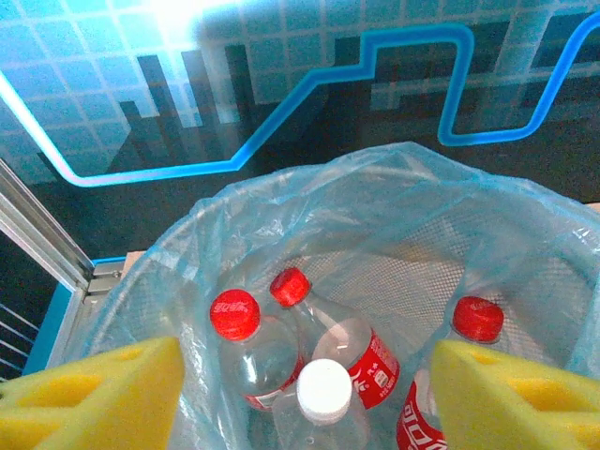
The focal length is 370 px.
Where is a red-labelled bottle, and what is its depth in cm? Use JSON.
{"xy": [334, 332], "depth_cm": 29.1}
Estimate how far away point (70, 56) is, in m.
0.347
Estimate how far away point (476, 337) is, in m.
0.238
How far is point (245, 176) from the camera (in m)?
0.478
